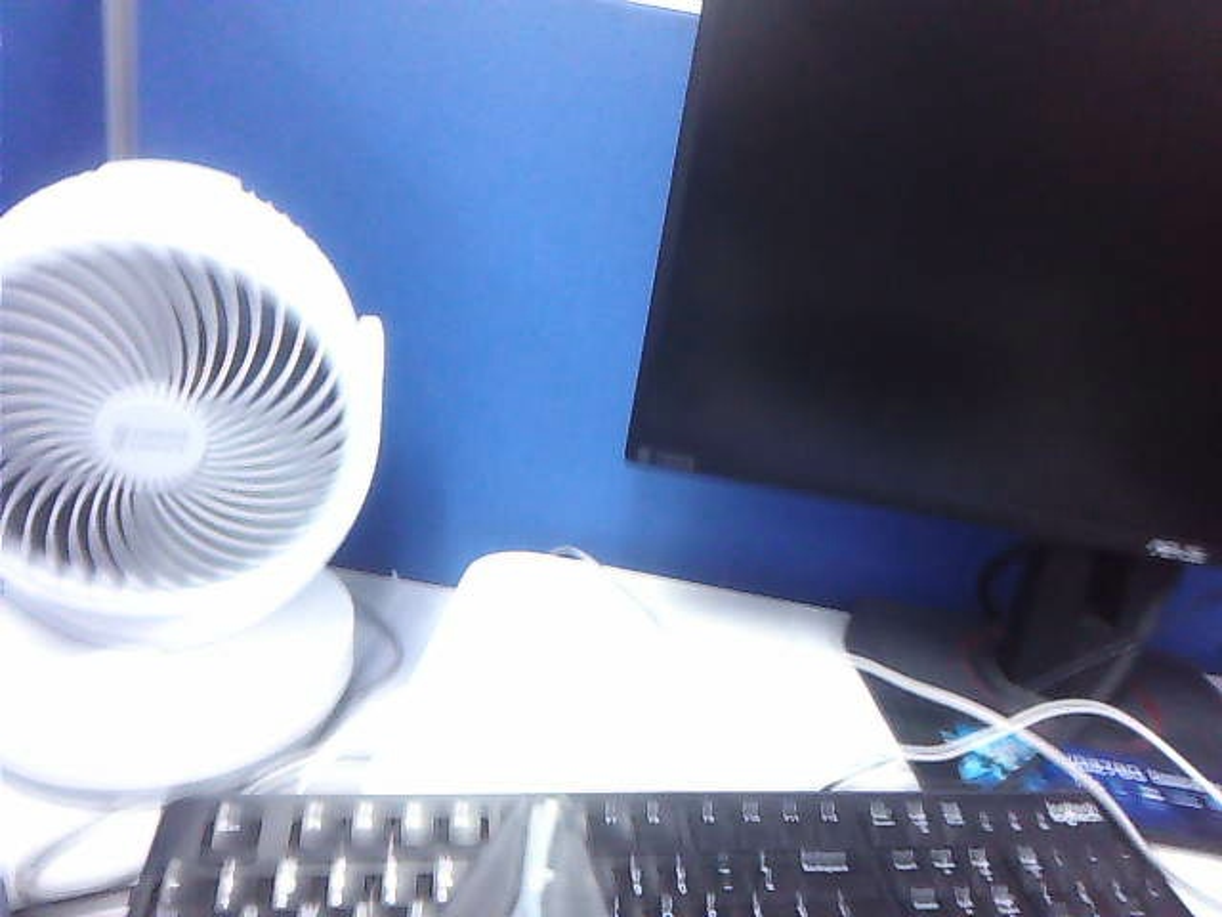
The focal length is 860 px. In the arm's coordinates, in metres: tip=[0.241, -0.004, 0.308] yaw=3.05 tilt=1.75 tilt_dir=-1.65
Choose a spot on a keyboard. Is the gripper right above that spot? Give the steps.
Keyboard: at (860, 860)
Going straight down, the gripper lands: below the picture
Gap right in the picture ≈ 0.135 m
Gap up in the picture ≈ 0.223 m
Picture right, in the arm's axes = (cos(yaw), sin(yaw)) = (cos(3.05), sin(3.05)) = (-0.996, 0.091)
Picture up, in the arm's axes = (-sin(yaw), cos(yaw)) = (-0.091, -0.996)
Move = gap right × picture right + gap up × picture up = 0.135 × (-0.996, 0.091) + 0.223 × (-0.091, -0.996) = (-0.155, -0.210) m
Goal = tip + move = (0.241, -0.004) + (-0.155, -0.210) = (0.086, -0.214) m
Distance to move = √((-0.155)² + (-0.210)²) = 0.261 m
Lined up (within 0.02 m)? 0.261 ≥ 0.02, so no
